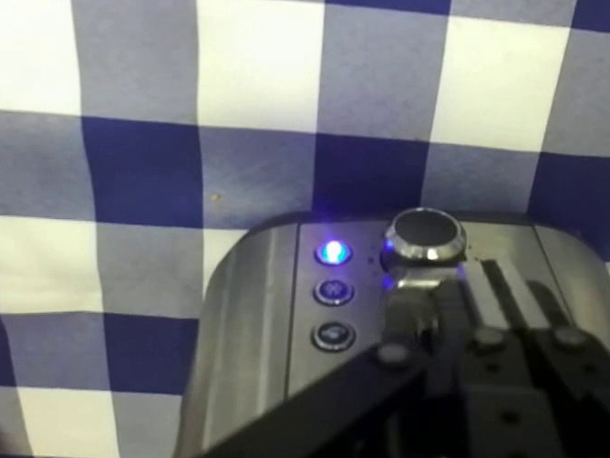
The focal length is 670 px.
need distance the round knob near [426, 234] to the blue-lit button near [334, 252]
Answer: 1.2 inches
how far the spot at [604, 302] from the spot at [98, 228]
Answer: 7.2 inches
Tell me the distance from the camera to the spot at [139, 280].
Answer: 10.8 inches
